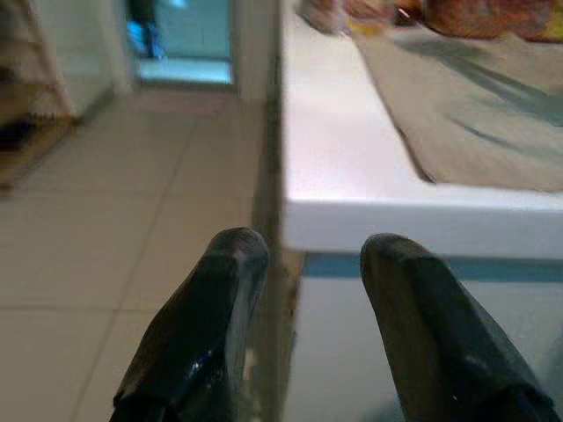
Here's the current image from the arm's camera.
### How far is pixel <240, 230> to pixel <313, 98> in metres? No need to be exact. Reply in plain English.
roughly 0.19 m

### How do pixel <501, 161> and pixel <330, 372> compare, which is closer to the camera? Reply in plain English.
Pixel <501, 161> is closest.

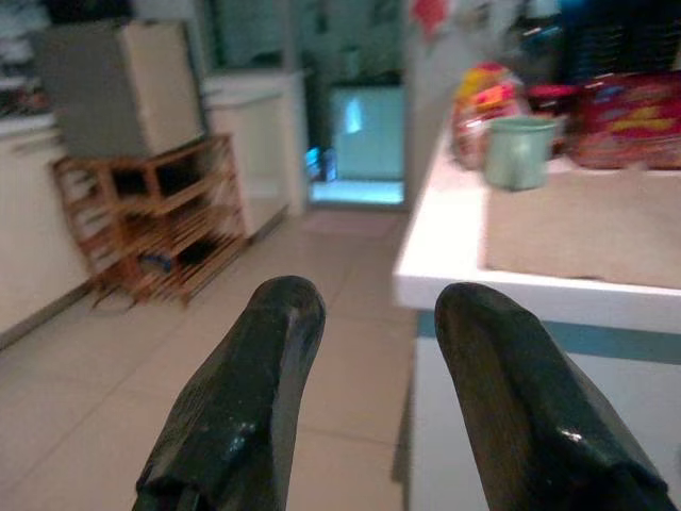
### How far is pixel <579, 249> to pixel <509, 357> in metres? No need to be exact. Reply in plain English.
roughly 0.37 m

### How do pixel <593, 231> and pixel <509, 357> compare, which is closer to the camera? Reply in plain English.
Pixel <509, 357> is closest.

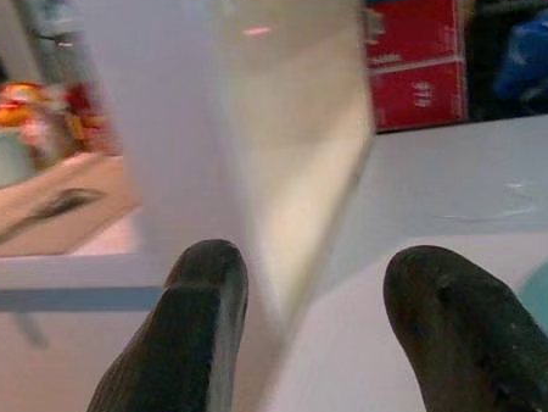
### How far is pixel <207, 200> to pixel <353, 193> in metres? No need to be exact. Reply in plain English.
roughly 0.30 m

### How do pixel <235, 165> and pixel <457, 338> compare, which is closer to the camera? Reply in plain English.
Pixel <457, 338> is closest.

